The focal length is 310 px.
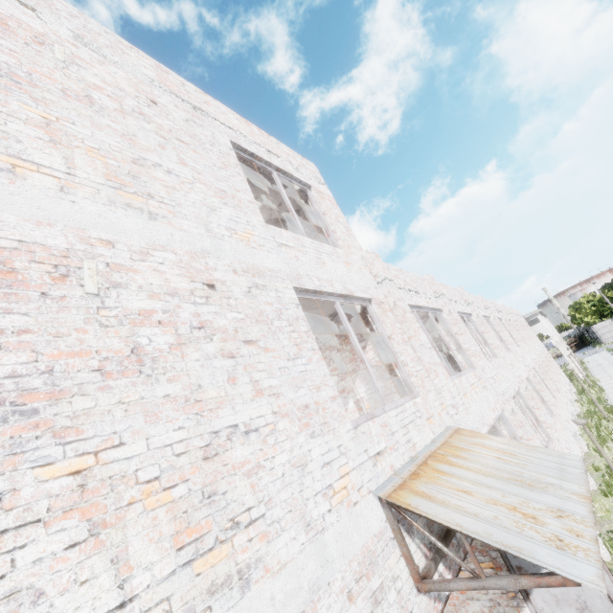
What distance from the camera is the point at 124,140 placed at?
3.85 metres

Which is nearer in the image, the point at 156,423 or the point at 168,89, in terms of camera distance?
the point at 156,423

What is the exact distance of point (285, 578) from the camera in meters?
2.39

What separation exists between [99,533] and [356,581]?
228 cm

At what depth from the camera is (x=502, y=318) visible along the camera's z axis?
2105 centimetres

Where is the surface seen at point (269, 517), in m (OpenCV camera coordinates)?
(-0.31, 1.76, 2.56)

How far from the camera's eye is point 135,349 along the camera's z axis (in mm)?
2543

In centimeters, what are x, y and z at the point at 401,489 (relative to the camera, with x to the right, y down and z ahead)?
(112, 216, 360)

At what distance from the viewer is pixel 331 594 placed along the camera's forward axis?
101 inches

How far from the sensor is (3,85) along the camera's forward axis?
3041 mm

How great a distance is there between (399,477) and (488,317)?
54.2ft

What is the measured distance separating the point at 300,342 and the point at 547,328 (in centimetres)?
4043

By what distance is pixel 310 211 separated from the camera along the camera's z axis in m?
8.91

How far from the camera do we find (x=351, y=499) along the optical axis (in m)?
3.28

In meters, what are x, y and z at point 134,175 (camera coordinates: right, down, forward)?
(-2.04, -1.55, 3.64)

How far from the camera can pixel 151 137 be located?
4289mm

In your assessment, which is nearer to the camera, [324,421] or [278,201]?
[324,421]

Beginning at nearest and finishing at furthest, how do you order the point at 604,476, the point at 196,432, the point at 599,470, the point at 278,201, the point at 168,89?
1. the point at 196,432
2. the point at 168,89
3. the point at 278,201
4. the point at 604,476
5. the point at 599,470

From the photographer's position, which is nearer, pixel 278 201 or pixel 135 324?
pixel 135 324

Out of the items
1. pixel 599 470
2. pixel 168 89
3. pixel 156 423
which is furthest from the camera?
pixel 599 470

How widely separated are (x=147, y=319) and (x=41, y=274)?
808 mm

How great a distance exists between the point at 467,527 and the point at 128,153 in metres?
5.57

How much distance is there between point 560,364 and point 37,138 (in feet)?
235
